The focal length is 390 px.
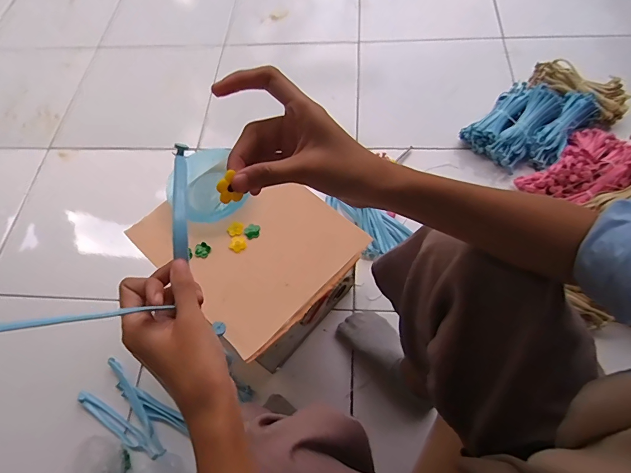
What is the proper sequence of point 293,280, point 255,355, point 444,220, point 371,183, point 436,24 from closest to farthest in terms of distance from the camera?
point 371,183, point 444,220, point 255,355, point 293,280, point 436,24

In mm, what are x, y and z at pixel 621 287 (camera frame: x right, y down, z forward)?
(221, 37, 281)

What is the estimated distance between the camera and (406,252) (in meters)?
0.50

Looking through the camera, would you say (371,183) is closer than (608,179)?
Yes

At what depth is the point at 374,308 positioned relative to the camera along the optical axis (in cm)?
73.2

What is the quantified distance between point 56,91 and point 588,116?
1312mm

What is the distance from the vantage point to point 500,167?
0.84m

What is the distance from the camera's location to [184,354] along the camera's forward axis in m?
0.25

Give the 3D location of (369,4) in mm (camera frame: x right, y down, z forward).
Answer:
(182, -782, 1317)

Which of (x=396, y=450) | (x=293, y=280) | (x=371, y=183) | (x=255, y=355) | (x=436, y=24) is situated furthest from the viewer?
(x=436, y=24)

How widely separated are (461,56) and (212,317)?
3.231 feet

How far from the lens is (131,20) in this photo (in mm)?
1146

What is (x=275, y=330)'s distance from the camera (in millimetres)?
489

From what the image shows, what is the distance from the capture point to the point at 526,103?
86.7 cm

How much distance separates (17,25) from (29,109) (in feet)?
1.25

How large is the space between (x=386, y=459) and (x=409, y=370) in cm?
20.1

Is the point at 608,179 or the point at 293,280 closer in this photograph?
the point at 293,280

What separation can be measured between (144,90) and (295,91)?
3.066 ft

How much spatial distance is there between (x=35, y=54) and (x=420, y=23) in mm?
1201

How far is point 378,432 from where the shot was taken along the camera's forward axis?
65.2 centimetres

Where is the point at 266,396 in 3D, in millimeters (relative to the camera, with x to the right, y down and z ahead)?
(-87, 283, 675)

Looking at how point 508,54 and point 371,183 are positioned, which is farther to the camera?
point 508,54

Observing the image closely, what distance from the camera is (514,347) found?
0.36 m
